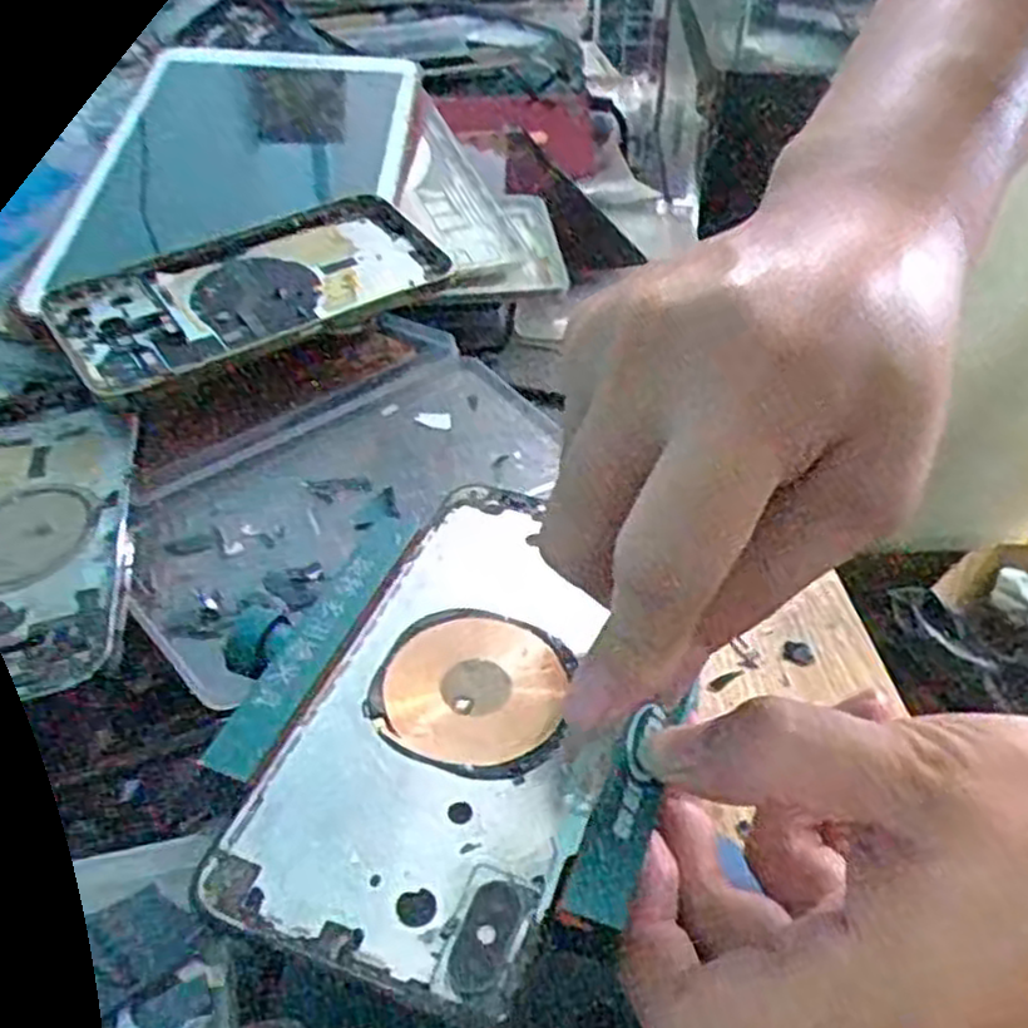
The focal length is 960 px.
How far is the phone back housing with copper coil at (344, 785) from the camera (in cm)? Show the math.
Edge pixels: (536, 500), (337, 970)
Real size ~ 13.3 cm
Apparent size = sqrt((536 - 337)**2 + (970 - 500)**2) = 510 px
Depth = focal length * real size / apparent size = 960 * 13.3 / 510 = 25.0 cm
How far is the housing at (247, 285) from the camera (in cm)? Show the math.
Edge pixels: (61, 352), (427, 238)
Real size ~ 16.4 cm
Apparent size = sqrt((427 - 61)**2 + (352 - 238)**2) = 383 px
Depth = focal length * real size / apparent size = 960 * 16.4 / 383 = 41.1 cm
